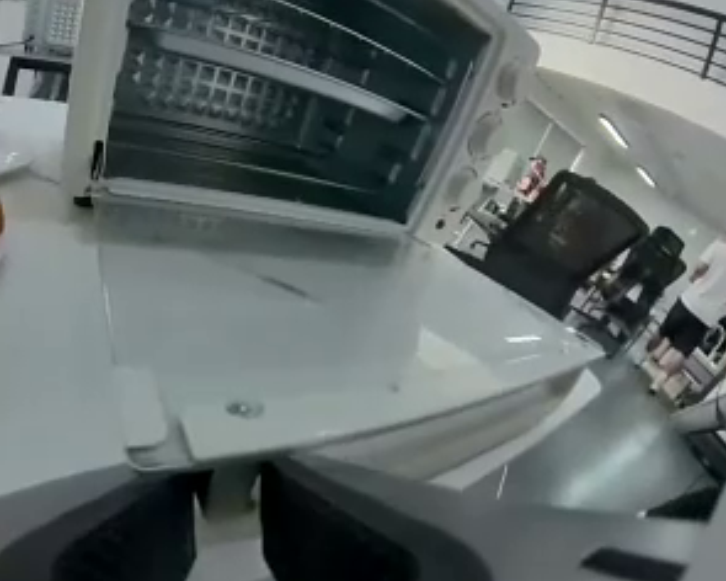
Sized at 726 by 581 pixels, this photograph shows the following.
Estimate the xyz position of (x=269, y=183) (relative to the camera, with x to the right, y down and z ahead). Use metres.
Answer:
(-0.083, -0.101, 0.331)

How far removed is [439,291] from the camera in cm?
34.4

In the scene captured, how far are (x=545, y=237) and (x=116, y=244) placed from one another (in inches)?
61.71

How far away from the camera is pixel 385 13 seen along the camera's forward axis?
0.280m

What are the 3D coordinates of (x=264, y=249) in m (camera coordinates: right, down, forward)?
(-0.072, -0.030, 0.270)

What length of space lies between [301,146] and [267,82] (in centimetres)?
7.7

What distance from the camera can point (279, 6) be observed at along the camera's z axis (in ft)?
0.762

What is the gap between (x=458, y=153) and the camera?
0.397 m

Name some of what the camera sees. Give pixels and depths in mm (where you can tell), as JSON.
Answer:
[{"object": "white handle", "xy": [225, 500]}, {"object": "toaster oven", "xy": [276, 50], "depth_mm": 256}]

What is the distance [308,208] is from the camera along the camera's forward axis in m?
0.335

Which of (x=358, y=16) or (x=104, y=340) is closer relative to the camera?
(x=104, y=340)

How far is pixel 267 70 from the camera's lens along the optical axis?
0.262 meters

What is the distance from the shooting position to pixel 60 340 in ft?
0.406

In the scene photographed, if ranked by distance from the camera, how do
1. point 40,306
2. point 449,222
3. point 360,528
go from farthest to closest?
point 449,222 > point 40,306 > point 360,528

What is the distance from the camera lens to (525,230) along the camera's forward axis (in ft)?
4.828

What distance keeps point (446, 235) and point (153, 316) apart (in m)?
0.379

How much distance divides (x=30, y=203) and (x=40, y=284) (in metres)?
0.108

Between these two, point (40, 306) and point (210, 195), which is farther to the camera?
point (210, 195)
